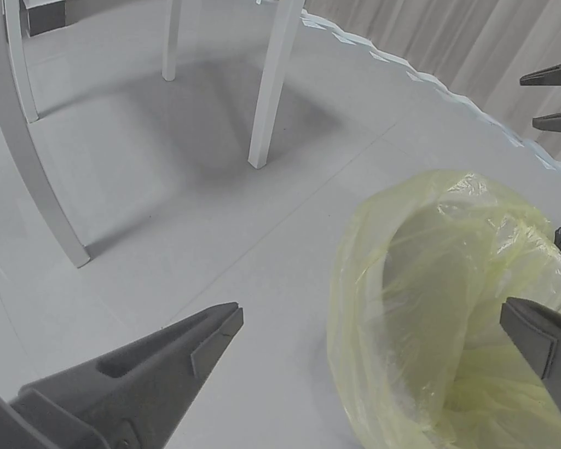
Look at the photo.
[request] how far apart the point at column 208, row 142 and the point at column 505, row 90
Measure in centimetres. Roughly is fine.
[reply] 119
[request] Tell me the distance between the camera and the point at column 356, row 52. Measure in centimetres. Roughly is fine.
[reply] 109
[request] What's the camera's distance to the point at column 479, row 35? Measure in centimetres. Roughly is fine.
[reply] 81
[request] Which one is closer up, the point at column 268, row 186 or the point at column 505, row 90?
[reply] point at column 268, row 186
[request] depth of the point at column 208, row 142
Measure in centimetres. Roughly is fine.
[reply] 56
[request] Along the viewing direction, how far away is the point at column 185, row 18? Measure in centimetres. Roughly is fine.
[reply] 94
